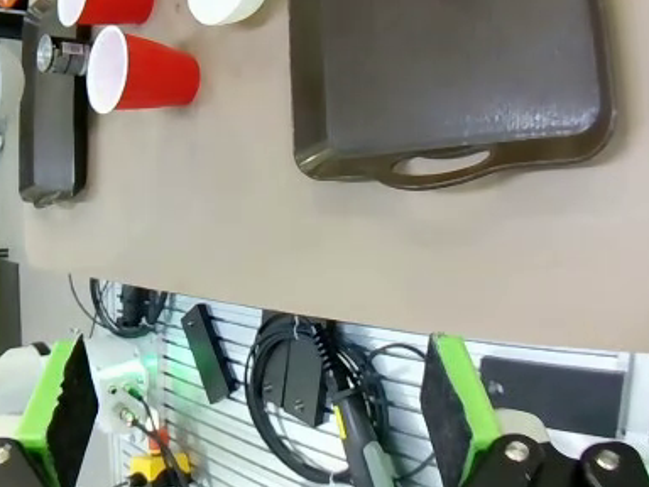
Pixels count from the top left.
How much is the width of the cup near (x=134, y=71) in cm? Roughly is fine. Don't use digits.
Eight centimetres
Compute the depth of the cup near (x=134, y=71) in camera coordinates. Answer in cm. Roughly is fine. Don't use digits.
Sixty-four centimetres
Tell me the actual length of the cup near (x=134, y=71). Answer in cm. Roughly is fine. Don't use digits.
Thirteen centimetres
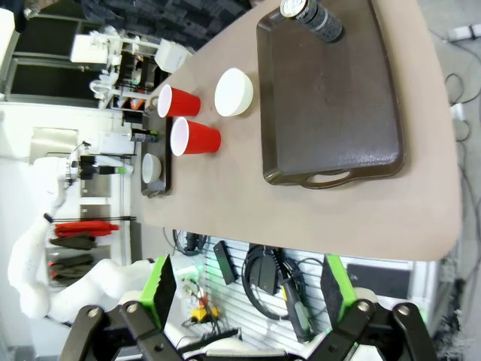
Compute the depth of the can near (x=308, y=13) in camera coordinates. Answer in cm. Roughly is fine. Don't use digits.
Thirty-five centimetres
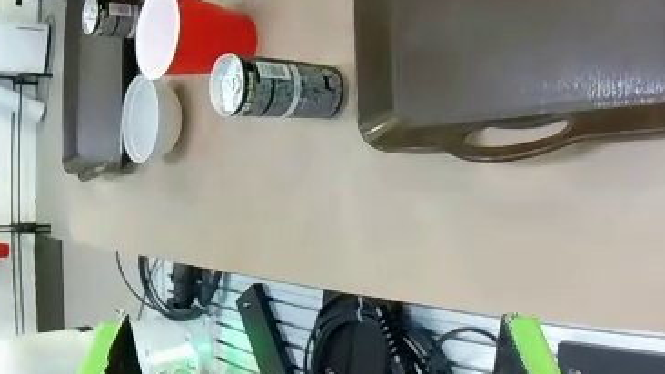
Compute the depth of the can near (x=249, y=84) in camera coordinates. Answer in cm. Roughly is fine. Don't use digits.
Fifty-three centimetres
